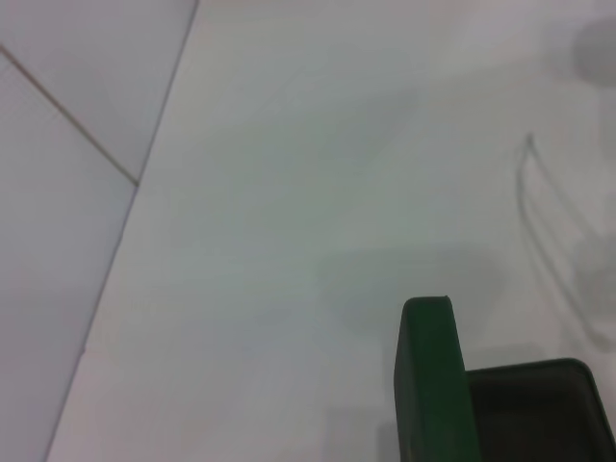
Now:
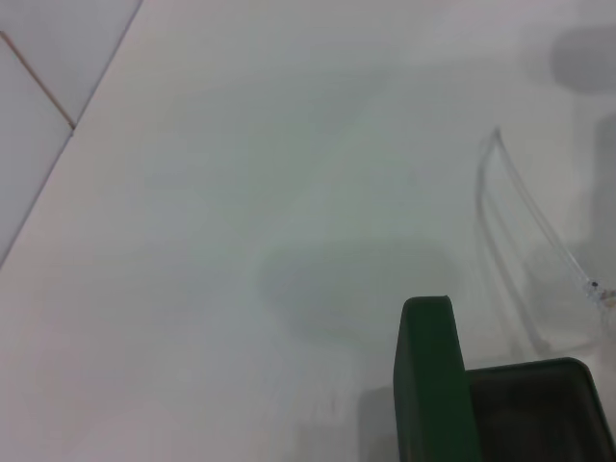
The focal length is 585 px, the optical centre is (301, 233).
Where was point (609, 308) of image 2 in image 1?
out of view
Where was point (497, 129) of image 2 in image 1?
[529, 136]
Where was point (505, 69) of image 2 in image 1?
[528, 75]
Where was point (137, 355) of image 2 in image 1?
[224, 385]
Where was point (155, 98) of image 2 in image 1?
[205, 147]
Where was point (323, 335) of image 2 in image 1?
[389, 348]
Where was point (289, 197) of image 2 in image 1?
[339, 224]
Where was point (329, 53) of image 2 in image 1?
[358, 82]
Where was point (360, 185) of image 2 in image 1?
[404, 203]
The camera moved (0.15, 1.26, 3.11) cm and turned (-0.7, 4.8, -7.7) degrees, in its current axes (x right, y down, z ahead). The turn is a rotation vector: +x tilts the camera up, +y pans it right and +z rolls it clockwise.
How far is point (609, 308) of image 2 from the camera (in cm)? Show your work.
Match in image 1: out of view, so can't triangulate
Depth by eye ≈ 28.1 cm
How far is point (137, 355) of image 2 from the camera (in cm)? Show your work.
Match in image 1: (224, 385)
Lens distortion: small
Corrected for the turn = (224, 385) rotated by (0.7, -4.8, 7.7) degrees = (154, 365)
Shift in x = 154 - 137 = 17 px
Pixels from centre = 154 - 301 = -147 px
Depth = (focal length × move right - pixels from centre × move ahead) / shift = (585 × 0.15 - (-147) × 3.11) / 17 = (87.75 - (-457.17)) / 17 = 544.92 / 17 = 32.1 cm
